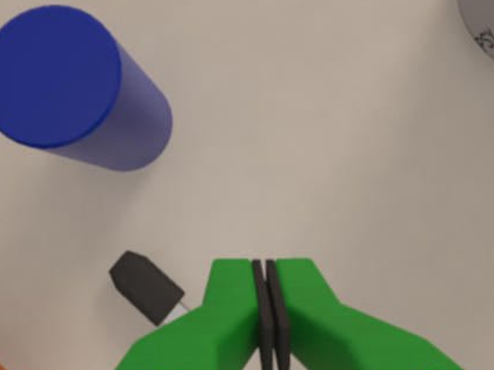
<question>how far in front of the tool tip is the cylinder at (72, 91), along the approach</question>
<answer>16 mm more.</answer>
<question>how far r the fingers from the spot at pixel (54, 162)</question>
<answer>The fingertips are 117 mm from the spot at pixel (54, 162).</answer>
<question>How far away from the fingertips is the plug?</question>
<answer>My estimate: 82 mm.</answer>
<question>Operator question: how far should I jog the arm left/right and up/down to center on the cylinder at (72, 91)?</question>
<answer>Shift it 44 mm to the left and 39 mm up.</answer>
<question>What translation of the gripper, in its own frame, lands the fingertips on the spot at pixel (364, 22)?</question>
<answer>Approximately 44 mm to the right, 55 mm up and 100 mm forward.</answer>
